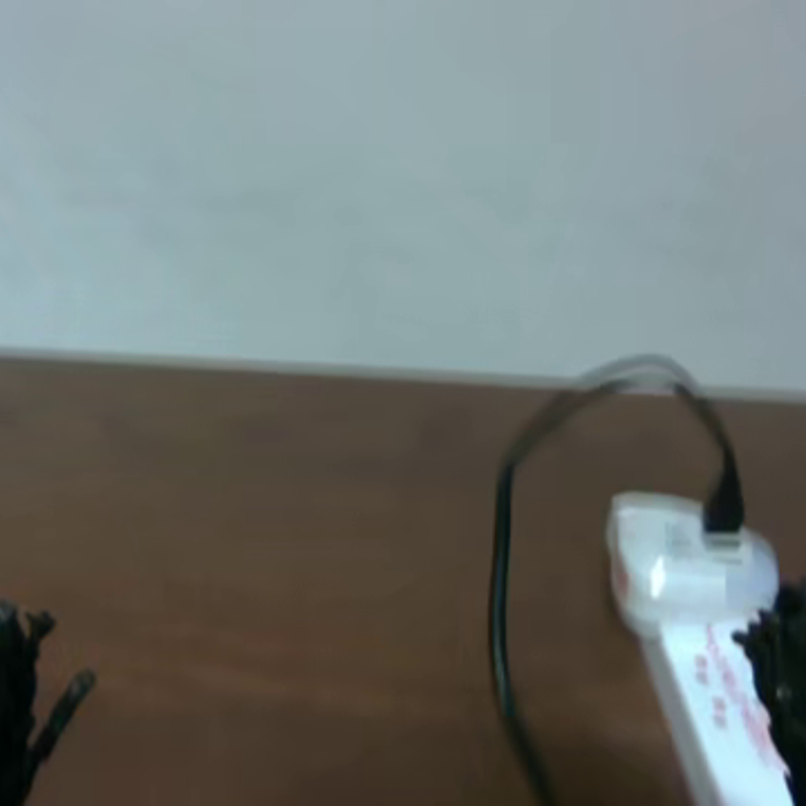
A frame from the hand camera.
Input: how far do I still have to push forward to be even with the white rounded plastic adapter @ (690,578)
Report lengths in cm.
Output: 19.1
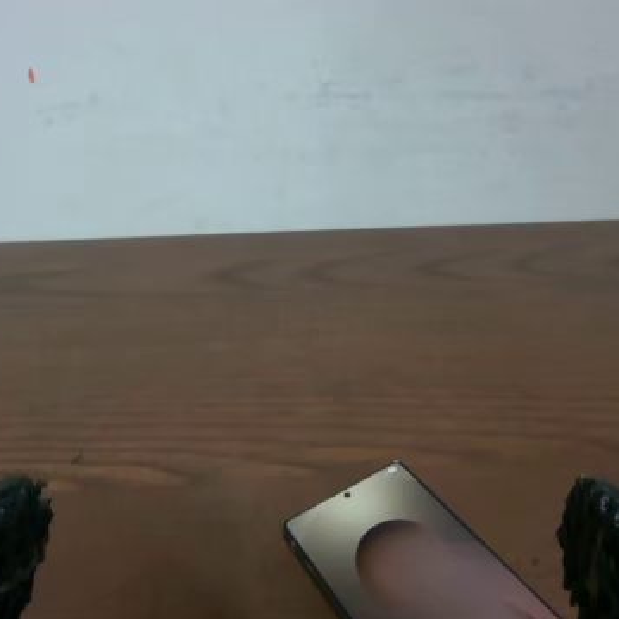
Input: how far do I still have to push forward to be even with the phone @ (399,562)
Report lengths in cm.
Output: 11.0
